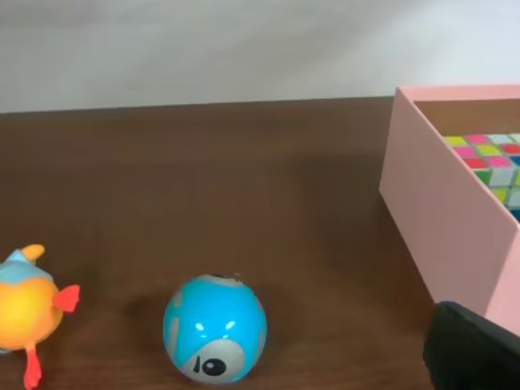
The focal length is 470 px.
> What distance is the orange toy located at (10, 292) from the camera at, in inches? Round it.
around 11 inches
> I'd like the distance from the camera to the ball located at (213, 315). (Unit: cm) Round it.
around 24 centimeters
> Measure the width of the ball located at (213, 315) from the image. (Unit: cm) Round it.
around 6 centimeters
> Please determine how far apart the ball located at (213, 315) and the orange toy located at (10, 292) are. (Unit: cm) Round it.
around 12 centimeters
